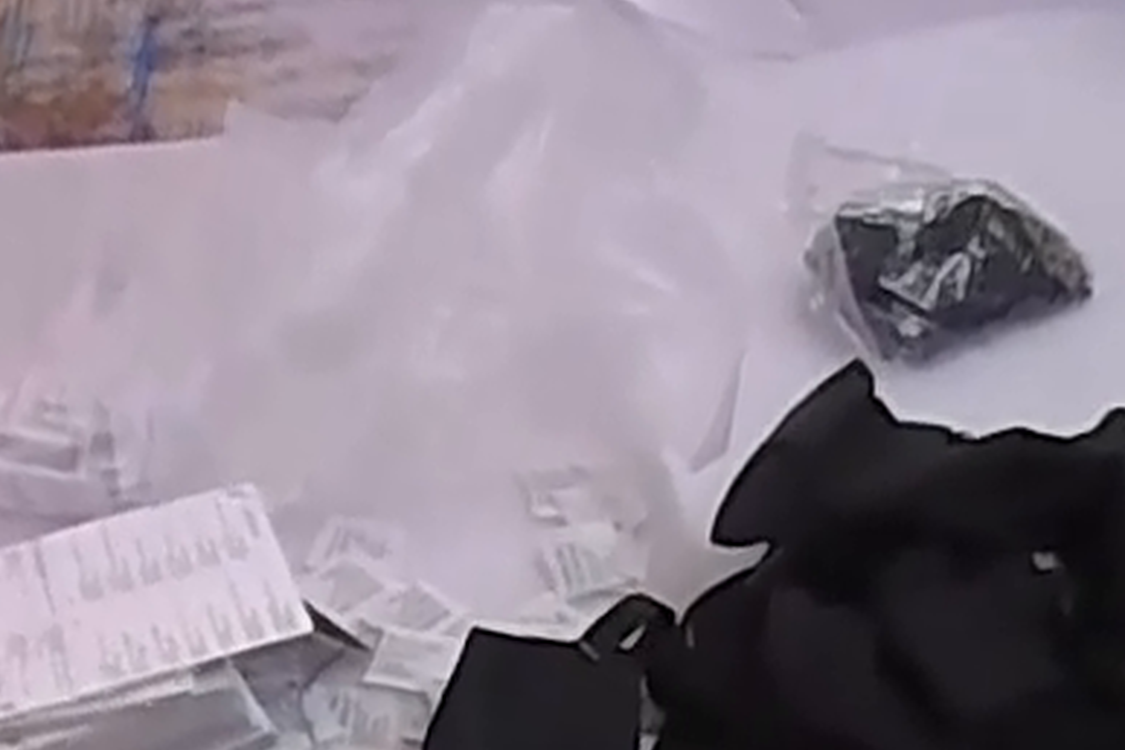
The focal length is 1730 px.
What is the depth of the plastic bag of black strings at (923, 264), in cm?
94.2
